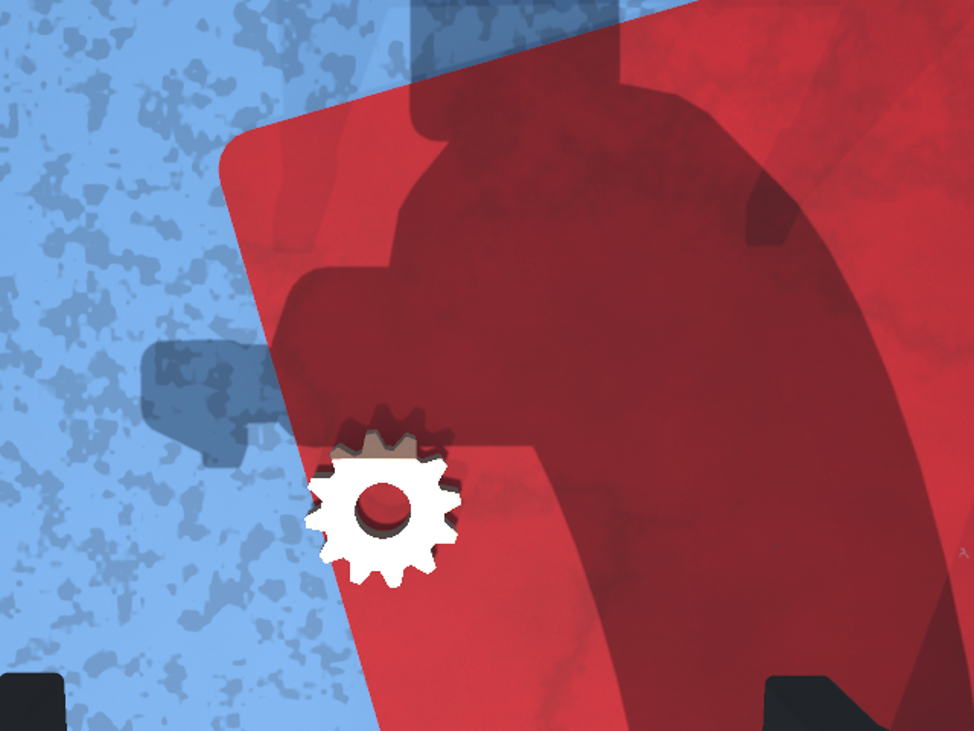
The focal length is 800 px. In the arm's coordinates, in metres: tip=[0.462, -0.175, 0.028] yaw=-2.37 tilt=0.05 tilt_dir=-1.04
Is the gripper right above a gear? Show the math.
Gear: pixel (373, 542)
Spot straight below the gripper: (407, 549)
Offset right in the image: about -0.009 m
Offset up in the image: about 0.002 m
Image right, in the arm's axes = (cos(yaw), sin(yaw)) = (cos(-2.37), sin(-2.37)) = (-0.717, -0.697)
Image up, in the arm's axes = (-sin(yaw), cos(yaw)) = (0.697, -0.717)
Move = offset right * image right + offset up * image up = -0.009 * (-0.717, -0.697) + 0.002 * (0.697, -0.717) = (0.008, 0.005) m
New position = tip + move = (0.462, -0.175) + (0.008, 0.005) = (0.470, -0.170) m
Distance to move = sqrt(0.008^2 + 0.005^2) = 0.009 m
Lined up (within 0.02 m)? 0.009 < 0.02, so yes
